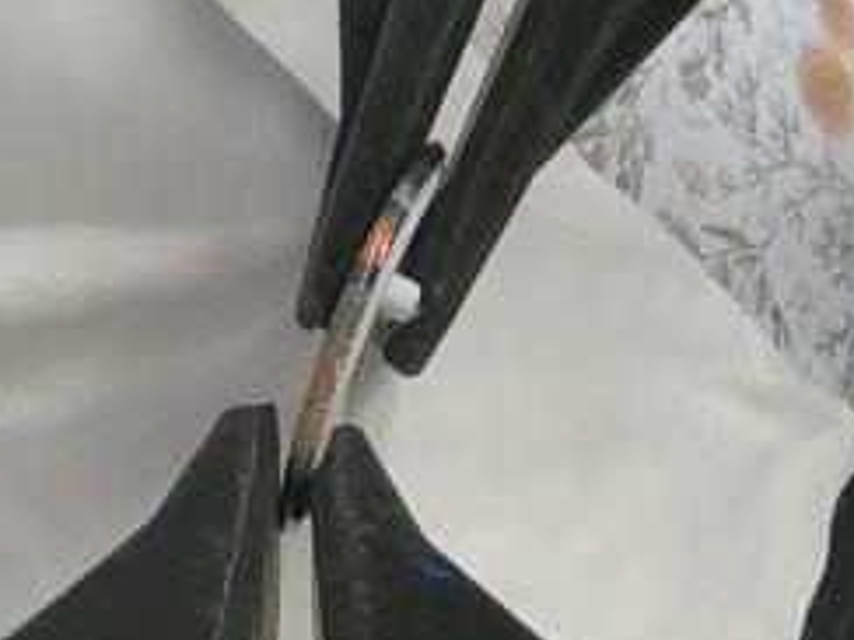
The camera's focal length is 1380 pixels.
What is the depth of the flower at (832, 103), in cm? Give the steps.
Actual span ≈ 4.1 cm
Endpoints: (812, 43), (844, 139)
Span in the image = √((844 − 812)² + (139 − 43)²) = 101 px
Distance from the camera = focal length × actual span ÷ span in the image = 1380 × 4.1 ÷ 101 = 56.0 cm
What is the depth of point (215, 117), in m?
0.216
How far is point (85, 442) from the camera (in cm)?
22.6
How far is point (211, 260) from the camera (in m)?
0.213
